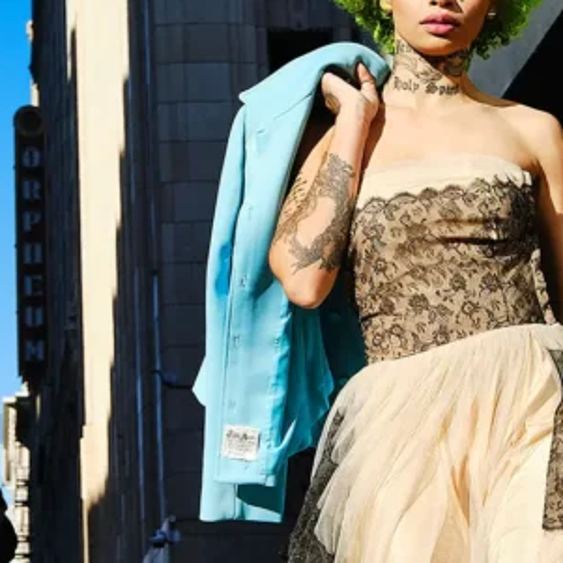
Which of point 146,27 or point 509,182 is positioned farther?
point 146,27

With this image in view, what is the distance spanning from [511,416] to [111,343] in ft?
153

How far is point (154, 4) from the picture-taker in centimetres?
3175

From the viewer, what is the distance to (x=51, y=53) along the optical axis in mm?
79519

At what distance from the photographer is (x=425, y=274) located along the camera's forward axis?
12.0ft

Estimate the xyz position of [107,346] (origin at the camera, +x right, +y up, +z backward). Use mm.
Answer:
(-4695, -1764, -51265)

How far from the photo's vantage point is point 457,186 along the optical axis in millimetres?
3669

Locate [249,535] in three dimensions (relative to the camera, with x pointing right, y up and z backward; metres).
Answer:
(-0.50, -4.00, -29.84)

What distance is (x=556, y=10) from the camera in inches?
341

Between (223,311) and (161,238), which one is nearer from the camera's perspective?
(223,311)

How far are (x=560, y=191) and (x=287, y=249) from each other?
56 cm

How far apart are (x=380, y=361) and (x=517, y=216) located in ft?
1.25

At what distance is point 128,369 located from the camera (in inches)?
1641

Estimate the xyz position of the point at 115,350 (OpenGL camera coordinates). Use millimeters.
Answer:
(-4187, -1739, -47785)

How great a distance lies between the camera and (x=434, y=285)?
3636mm

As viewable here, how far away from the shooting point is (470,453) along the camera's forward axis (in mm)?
3440

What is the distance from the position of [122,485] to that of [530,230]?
135 ft

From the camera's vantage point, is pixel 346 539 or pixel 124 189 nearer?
pixel 346 539

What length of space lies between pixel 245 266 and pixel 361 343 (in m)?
0.38

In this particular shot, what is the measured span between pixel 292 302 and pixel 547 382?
685 millimetres

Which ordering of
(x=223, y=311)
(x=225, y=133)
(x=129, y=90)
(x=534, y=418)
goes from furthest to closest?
(x=129, y=90)
(x=225, y=133)
(x=223, y=311)
(x=534, y=418)

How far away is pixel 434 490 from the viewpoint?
11.2 ft

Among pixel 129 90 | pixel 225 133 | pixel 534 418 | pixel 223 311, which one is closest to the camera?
pixel 534 418
